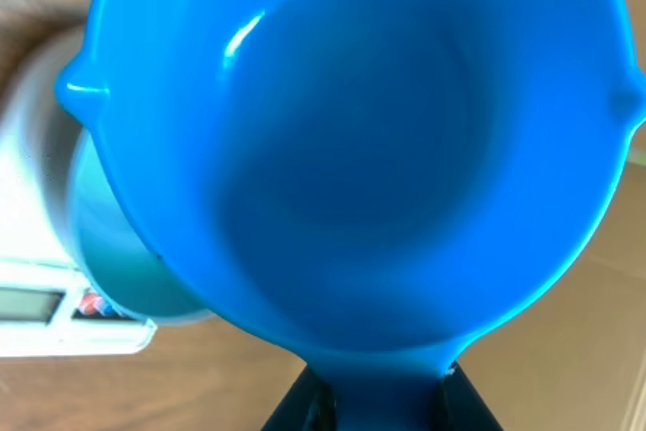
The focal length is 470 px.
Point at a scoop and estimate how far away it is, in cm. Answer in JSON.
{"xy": [363, 109], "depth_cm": 11.6}
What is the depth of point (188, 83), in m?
0.099
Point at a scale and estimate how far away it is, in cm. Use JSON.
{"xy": [13, 300], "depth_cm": 27.5}
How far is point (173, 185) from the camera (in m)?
0.090
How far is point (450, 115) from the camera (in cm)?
11.5
